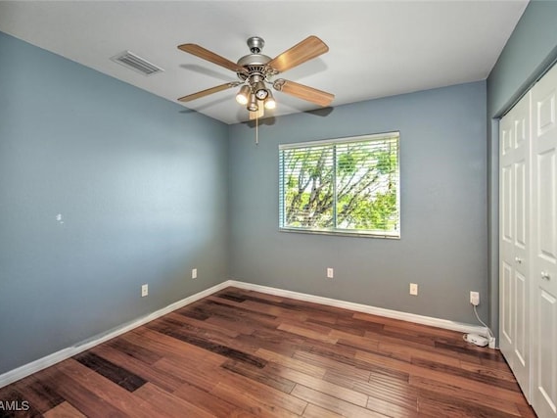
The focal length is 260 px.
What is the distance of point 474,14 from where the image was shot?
5.45 ft

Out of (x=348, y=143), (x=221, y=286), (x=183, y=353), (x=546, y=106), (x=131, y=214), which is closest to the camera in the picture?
(x=546, y=106)

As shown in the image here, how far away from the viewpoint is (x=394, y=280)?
2.94 metres

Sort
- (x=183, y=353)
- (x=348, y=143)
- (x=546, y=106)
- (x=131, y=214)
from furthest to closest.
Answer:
1. (x=348, y=143)
2. (x=131, y=214)
3. (x=183, y=353)
4. (x=546, y=106)

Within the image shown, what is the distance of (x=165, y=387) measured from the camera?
1847 mm

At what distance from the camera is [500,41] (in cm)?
194

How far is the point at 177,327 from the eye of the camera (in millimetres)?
2724

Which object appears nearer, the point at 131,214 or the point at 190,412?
the point at 190,412

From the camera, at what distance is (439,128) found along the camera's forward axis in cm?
272

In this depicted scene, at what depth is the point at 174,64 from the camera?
7.38ft

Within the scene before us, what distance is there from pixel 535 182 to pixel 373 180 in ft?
4.97

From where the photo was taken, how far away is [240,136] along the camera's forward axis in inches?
155

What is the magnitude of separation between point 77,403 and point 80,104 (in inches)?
89.8

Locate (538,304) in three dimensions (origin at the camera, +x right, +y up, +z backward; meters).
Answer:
(1.54, -0.57, -1.58)

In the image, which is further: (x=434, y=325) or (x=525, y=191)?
(x=434, y=325)

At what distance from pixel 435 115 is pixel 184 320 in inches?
136

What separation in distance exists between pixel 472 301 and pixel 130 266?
343 centimetres

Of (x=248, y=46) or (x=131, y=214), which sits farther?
(x=131, y=214)

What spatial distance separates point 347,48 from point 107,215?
2.55m

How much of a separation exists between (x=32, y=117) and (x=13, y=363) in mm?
1818

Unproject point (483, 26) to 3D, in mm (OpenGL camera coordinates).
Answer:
(1370, 1220, -1780)

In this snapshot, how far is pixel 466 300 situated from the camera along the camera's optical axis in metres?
2.63

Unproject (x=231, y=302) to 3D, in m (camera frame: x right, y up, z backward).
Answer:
(-0.61, -1.21, -3.39)
